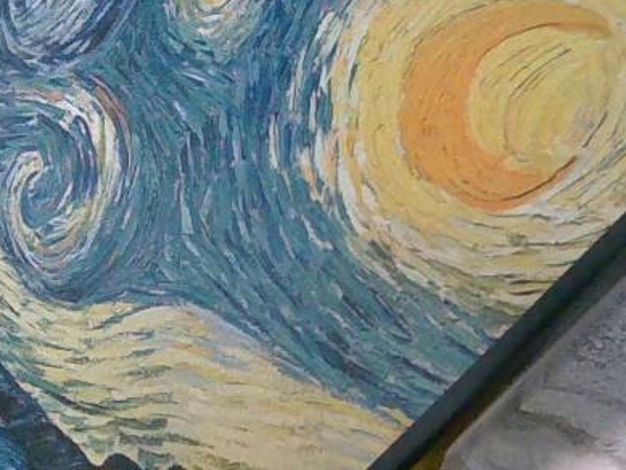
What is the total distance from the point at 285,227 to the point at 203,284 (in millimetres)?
15

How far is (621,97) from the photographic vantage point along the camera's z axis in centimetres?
7.1

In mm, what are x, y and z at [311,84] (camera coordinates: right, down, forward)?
(0, -20, 87)

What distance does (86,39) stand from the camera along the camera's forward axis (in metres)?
0.106

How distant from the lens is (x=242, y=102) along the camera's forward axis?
91 mm

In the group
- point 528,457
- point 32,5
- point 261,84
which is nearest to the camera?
point 261,84

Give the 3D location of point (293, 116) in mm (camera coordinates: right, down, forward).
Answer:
(-3, -16, 87)

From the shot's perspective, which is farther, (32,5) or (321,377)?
(32,5)

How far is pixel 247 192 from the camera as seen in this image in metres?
0.088

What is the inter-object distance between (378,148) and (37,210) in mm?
61

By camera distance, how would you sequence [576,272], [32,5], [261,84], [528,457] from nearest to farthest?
[576,272]
[261,84]
[32,5]
[528,457]

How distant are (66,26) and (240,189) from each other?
4.9 cm

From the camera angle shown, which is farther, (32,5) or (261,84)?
(32,5)

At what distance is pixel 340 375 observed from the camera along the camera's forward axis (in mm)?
79

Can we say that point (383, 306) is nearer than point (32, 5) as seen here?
Yes

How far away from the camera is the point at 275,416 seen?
81 millimetres

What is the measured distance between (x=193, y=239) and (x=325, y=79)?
0.029 metres

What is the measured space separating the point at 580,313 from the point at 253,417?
0.042 m

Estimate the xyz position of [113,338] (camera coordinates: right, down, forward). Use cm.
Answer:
(-3.1, 1.6, 9.4)

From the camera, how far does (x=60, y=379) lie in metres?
0.097

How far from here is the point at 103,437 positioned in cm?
9.2

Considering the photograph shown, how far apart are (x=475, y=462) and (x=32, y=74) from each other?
4.97 inches

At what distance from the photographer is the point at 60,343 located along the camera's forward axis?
98 millimetres
